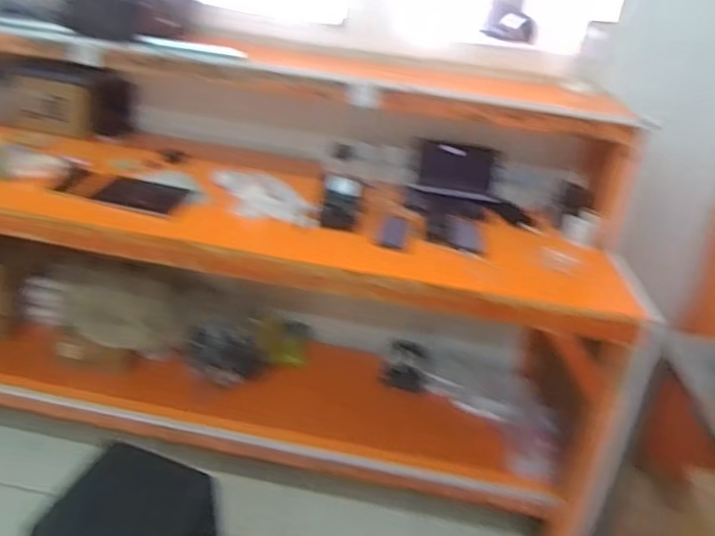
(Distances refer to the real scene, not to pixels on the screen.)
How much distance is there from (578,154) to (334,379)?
1016mm

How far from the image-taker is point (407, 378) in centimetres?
208.0

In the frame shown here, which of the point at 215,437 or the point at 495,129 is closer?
the point at 495,129

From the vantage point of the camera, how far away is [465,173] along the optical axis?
182.9 centimetres

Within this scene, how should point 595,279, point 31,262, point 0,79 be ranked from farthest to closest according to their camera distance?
point 31,262
point 0,79
point 595,279

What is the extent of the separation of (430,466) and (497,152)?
96.9 centimetres

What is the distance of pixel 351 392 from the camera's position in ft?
6.85

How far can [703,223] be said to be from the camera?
187.5 centimetres

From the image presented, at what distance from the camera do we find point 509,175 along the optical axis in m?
1.79

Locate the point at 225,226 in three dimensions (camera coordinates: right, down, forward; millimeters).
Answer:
(-323, -105, 1524)

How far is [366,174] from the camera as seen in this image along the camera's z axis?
184.3 cm

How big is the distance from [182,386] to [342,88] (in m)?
1.01

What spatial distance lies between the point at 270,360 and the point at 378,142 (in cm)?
76.8

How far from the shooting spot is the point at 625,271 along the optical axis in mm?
1567

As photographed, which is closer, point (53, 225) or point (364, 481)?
point (53, 225)

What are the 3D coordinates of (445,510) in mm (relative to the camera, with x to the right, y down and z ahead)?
(239, 657, 1859)

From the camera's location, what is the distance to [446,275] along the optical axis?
1.46 m

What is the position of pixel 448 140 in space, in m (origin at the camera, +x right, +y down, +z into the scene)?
(0.260, -0.373, 1.795)

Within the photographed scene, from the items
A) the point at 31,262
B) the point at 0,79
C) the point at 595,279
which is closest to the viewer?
the point at 595,279

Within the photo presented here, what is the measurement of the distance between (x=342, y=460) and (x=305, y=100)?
1.11 meters

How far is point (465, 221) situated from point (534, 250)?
204mm

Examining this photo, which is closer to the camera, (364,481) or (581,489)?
(581,489)

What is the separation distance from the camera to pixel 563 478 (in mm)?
1670
